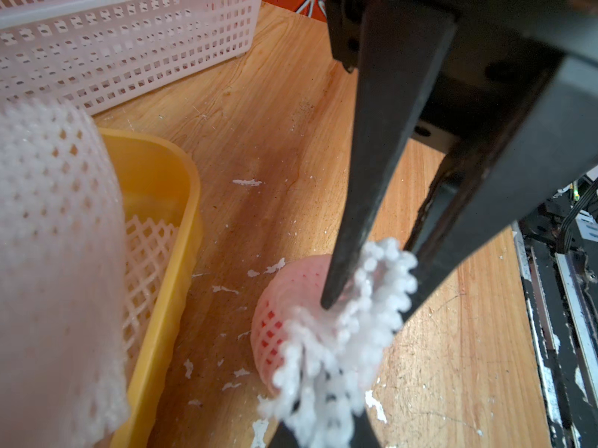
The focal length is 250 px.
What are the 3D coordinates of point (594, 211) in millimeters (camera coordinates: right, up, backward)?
(388, 14, -287)

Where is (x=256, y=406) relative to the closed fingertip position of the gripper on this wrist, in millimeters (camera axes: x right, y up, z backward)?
(-38, -66, -78)

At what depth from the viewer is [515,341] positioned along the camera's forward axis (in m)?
0.204

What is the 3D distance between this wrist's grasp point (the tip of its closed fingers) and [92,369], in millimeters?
90

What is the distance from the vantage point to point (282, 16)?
45.1 cm

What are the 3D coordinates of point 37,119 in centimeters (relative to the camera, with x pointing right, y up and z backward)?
(-11.5, 4.4, -12.4)

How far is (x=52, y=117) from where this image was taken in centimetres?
12.7

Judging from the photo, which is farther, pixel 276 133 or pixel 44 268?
pixel 276 133

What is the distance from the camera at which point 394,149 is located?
6.4 centimetres

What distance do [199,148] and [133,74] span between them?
9.8 cm

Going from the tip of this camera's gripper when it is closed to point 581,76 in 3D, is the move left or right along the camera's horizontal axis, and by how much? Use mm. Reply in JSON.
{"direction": "right", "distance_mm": 46}

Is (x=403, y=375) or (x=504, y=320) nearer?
(x=403, y=375)

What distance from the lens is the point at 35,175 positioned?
115 mm

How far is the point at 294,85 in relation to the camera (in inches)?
13.87

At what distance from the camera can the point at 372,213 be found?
7.5cm

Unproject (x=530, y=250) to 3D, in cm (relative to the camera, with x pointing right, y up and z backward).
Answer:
(26.0, -2.8, -25.4)

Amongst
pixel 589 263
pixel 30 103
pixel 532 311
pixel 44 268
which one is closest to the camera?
pixel 44 268

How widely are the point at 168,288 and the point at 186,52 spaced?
0.275 metres

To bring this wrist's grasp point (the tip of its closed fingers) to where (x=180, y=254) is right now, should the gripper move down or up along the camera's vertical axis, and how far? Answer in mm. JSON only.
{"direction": "up", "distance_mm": 32}

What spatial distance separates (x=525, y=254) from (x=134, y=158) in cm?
38.4

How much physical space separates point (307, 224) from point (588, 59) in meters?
0.210

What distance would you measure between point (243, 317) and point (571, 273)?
1.118ft

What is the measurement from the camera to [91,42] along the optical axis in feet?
0.774

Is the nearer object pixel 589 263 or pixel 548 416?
pixel 548 416

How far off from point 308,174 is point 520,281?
0.241 meters

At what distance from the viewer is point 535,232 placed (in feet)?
0.844

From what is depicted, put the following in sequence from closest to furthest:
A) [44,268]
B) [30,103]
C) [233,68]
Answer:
[44,268], [30,103], [233,68]
